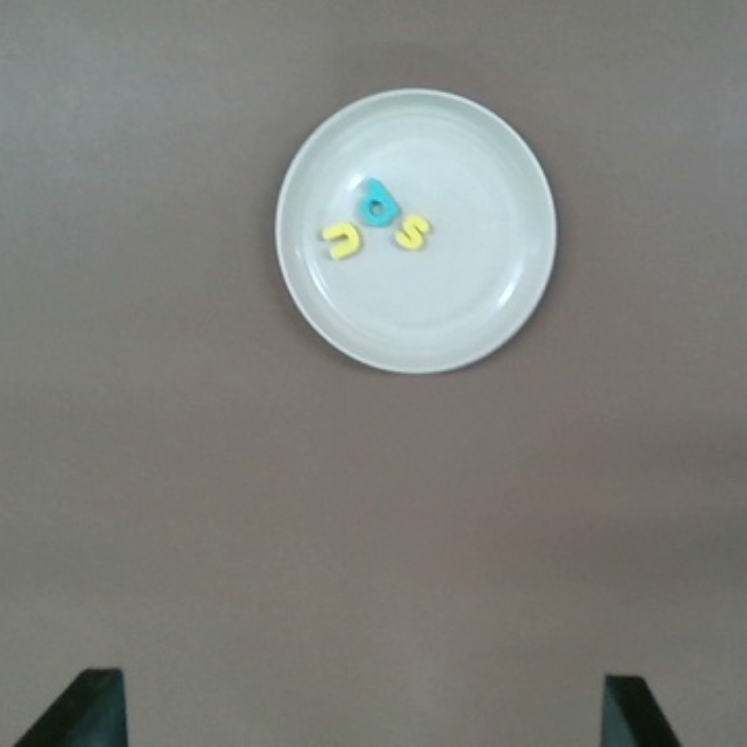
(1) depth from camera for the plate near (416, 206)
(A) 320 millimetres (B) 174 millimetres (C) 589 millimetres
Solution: C
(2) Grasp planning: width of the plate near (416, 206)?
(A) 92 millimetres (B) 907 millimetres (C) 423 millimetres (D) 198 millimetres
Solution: D
